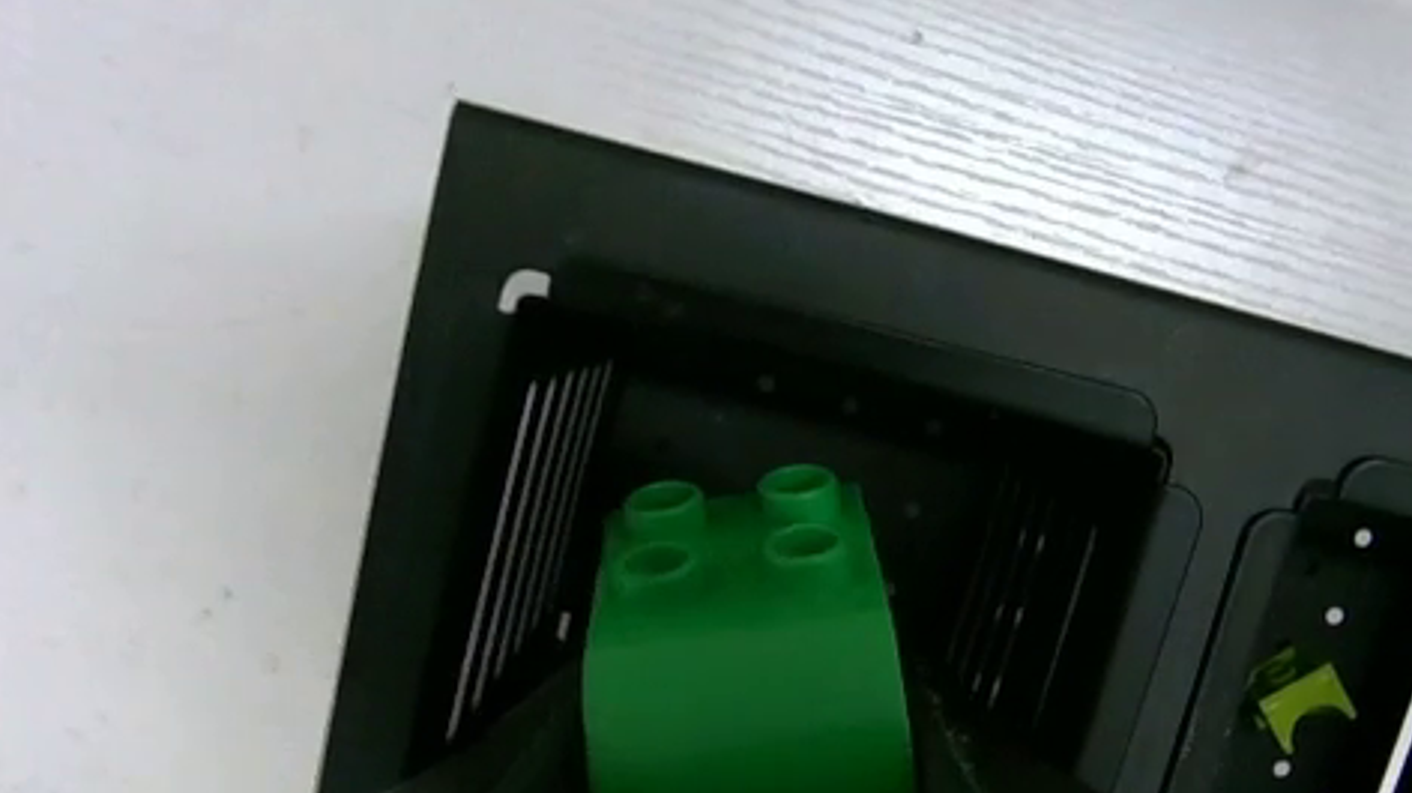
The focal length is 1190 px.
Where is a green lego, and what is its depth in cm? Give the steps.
Pixel: (749, 737)
Opposite edges: (583, 693), (895, 656)
Span in pixels = sqrt((895 - 583)^2 + (693 - 656)^2) = 314 px
Real span ≈ 3.1 cm
Distance = focal length * real span / span in pixels = 1190 * 3.1 / 314 = 11.7 cm
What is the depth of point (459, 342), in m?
0.130
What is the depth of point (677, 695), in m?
0.114
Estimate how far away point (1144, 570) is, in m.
0.135
